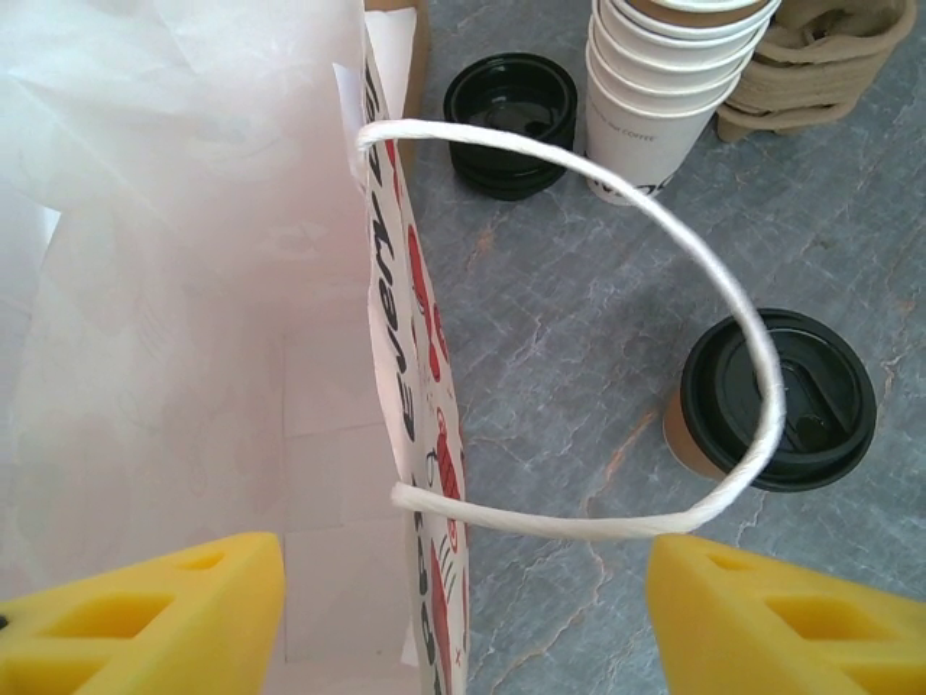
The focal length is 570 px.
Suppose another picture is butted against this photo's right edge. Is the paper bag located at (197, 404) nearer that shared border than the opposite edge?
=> no
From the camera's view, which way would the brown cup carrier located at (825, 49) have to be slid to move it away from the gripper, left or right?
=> right
